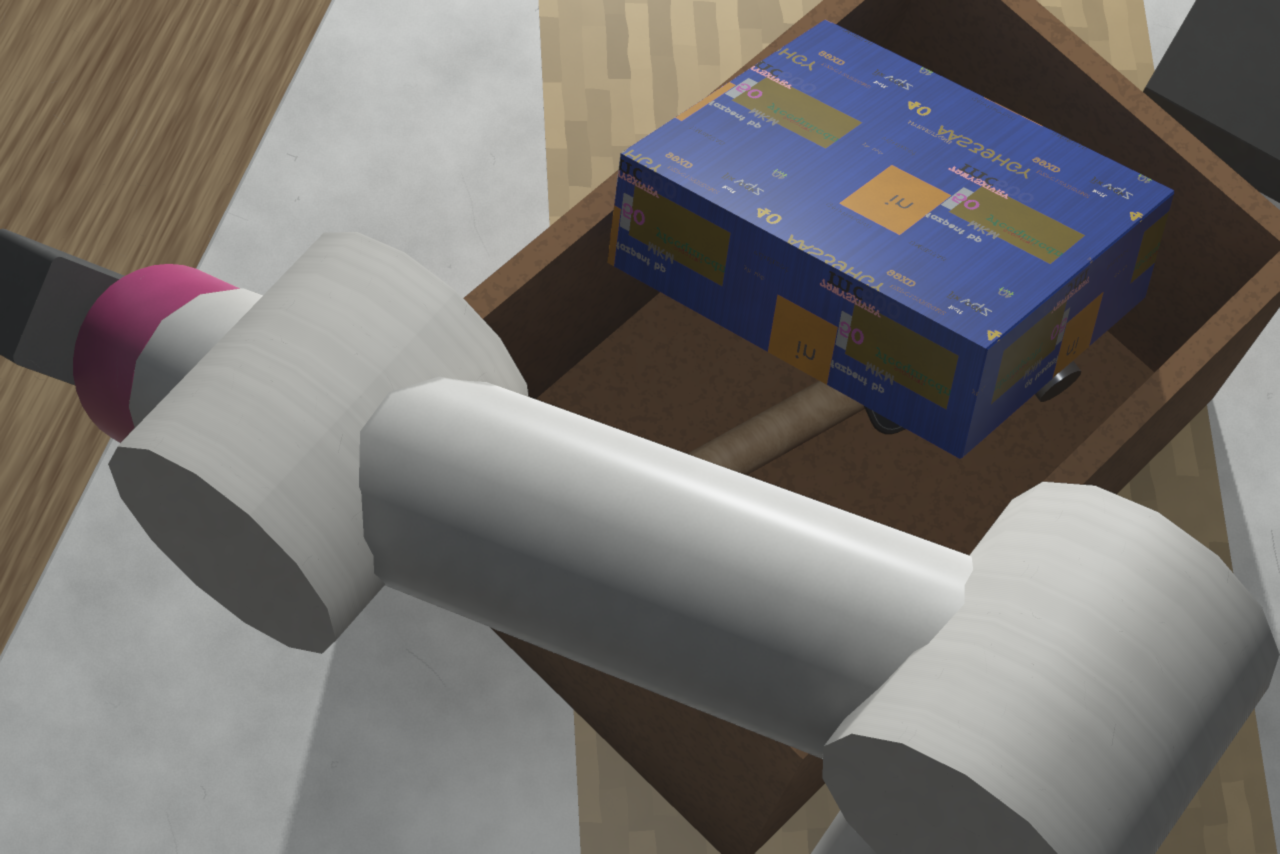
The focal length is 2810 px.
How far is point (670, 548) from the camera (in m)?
0.816
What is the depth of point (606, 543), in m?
0.823
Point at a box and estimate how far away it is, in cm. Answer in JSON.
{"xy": [888, 232], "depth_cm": 125.4}
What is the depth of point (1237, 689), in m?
0.791
